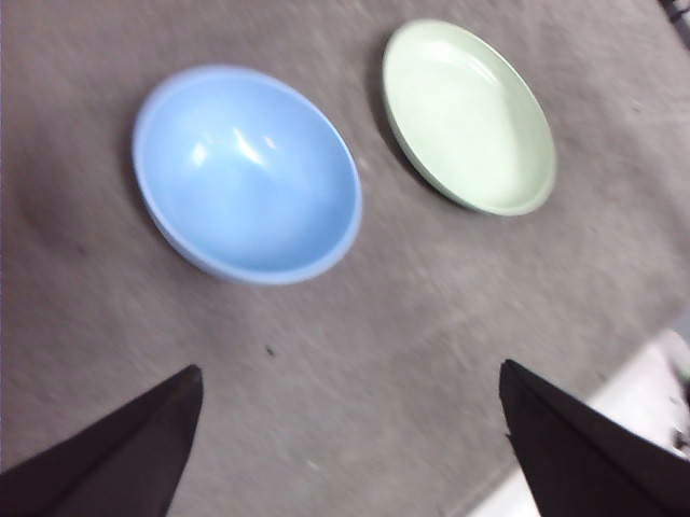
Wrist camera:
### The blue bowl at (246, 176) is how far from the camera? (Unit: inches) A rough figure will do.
about 13 inches

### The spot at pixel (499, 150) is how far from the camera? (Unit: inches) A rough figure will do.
about 20 inches

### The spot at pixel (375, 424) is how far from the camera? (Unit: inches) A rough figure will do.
about 13 inches

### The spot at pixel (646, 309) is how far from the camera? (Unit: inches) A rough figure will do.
about 21 inches

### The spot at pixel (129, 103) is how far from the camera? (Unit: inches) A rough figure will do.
about 13 inches

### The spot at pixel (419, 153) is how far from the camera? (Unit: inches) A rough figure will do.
about 17 inches

